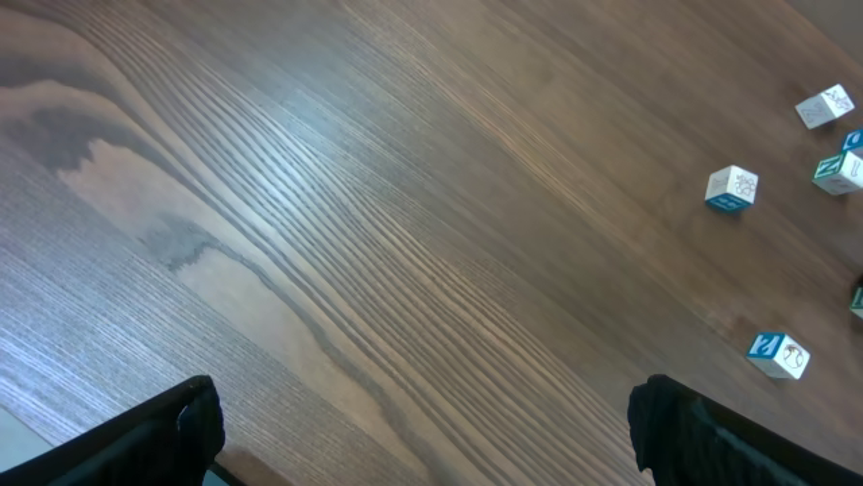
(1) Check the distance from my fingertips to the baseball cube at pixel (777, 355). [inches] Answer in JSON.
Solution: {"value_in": 17.1}
